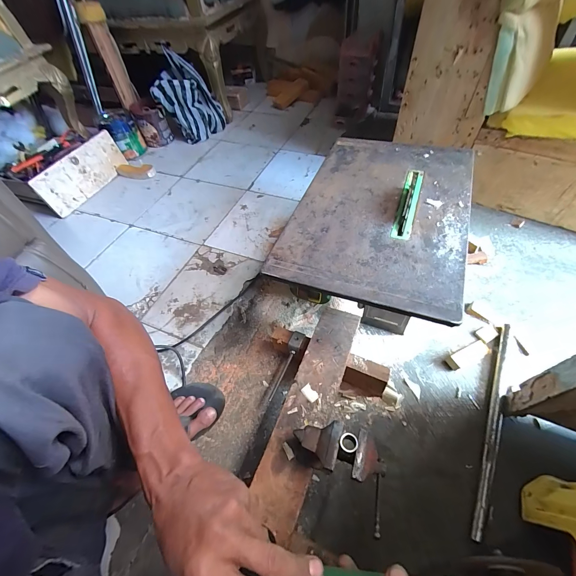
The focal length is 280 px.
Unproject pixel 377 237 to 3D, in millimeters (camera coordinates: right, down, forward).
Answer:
(167, -94, 528)

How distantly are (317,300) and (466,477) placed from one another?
40.0cm

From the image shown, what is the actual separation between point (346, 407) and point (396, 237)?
1.158 feet

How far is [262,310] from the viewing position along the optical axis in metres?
0.741

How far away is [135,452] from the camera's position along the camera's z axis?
0.937 ft

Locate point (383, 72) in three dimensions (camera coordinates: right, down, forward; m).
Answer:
(0.427, -0.967, 1.268)

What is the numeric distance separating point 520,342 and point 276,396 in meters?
0.547

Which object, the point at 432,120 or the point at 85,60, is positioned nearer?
the point at 432,120

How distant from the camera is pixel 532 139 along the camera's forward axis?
72.5cm

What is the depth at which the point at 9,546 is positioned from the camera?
210 mm

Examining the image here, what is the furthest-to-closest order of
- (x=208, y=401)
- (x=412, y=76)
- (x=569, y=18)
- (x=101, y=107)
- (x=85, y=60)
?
(x=101, y=107) > (x=85, y=60) > (x=569, y=18) > (x=412, y=76) > (x=208, y=401)

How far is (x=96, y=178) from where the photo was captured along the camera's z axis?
105.1cm

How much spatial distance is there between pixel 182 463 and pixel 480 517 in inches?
19.18

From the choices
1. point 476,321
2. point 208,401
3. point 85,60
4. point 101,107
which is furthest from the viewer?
point 101,107

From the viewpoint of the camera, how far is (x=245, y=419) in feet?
1.921

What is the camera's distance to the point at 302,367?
53.0 centimetres

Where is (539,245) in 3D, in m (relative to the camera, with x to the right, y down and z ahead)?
(0.700, -0.120, 0.787)

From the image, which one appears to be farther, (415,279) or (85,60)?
(85,60)

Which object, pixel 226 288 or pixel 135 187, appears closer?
pixel 226 288

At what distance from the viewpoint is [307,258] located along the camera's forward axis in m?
0.517

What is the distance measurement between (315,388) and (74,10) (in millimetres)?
1405

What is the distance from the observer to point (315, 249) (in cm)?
52.8

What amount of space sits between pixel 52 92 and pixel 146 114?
14.36 inches
